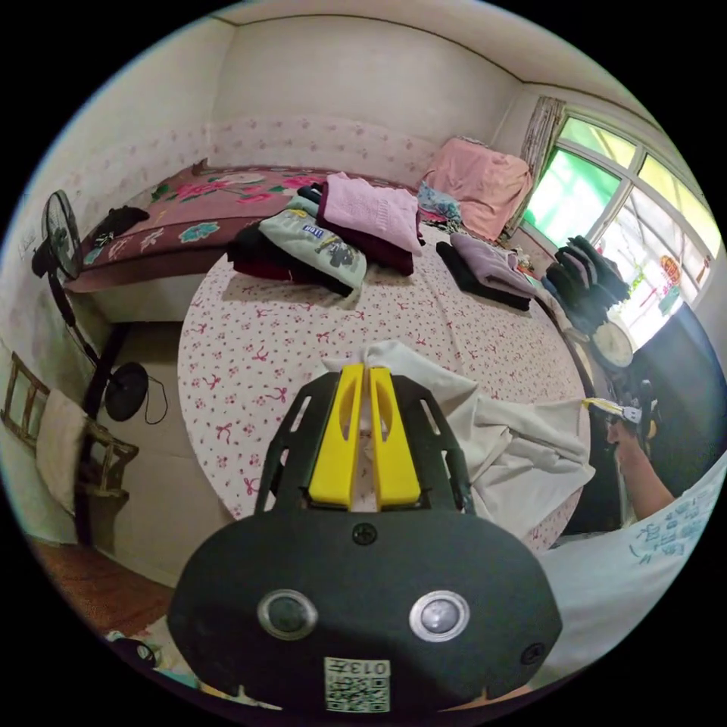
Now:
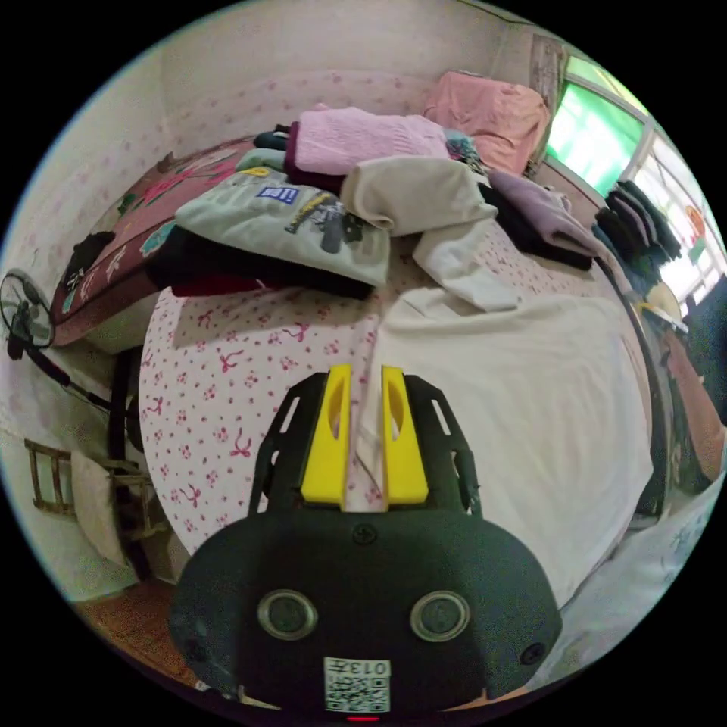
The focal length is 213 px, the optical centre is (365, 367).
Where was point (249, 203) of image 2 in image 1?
[298, 231]
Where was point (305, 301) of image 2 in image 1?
[313, 292]
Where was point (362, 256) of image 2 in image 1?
[349, 271]
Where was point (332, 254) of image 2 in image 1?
[335, 267]
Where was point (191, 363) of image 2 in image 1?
[234, 310]
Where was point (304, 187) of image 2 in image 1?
[326, 230]
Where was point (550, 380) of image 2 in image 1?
[464, 361]
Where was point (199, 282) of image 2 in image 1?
[255, 265]
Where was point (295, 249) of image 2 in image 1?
[317, 261]
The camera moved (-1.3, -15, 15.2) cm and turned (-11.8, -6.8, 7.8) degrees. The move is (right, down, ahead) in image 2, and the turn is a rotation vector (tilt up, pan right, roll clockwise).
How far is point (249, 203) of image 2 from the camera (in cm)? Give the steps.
Match in image 1: (298, 231)
Lens distortion: too large to triangulate
Depth by eye: about 15.0 cm
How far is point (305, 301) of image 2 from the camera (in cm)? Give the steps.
Match in image 1: (313, 292)
Lens distortion: small
With the camera's turn undone = (313, 292) rotated by (11.8, 6.8, -7.8) degrees = (322, 248)
Parallax in y = 248 - 301 = -53 px
Pixels from centre = 248 - 367 = -119 px
Depth = (focal length * move down - pixels from centre * move ahead) / parallax = (213 * (-15) - (-119) * 15.2) / (-53) = (-3195 - (-1808.8)) / (-53) = -1386.2 / (-53) = 26.2 cm
